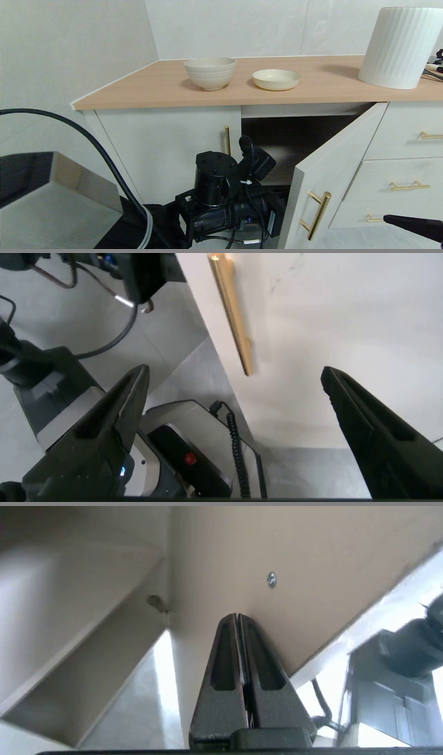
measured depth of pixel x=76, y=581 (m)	0.361
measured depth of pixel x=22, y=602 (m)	0.318
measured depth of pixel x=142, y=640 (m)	0.589
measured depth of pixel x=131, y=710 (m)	0.693
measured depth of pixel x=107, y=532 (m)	0.431
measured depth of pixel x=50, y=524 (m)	0.403
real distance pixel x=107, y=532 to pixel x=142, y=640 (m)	0.266
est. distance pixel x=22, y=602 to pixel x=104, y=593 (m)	0.106
